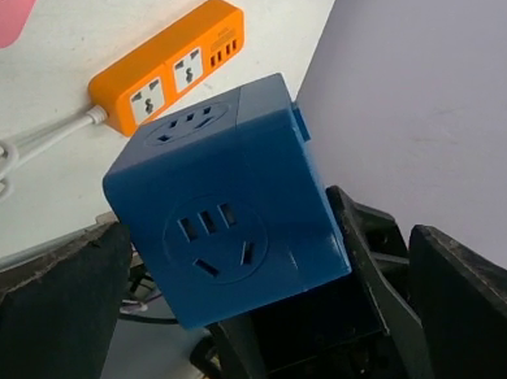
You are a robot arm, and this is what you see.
[request] Does the orange power strip have a width smaller than 80 mm? Write 1 for yes and 0 for no.
[reply] 1
[request] Which horizontal direction should the orange power strip be moved so that it is in the centre of the image, not off to one side?
[reply] right
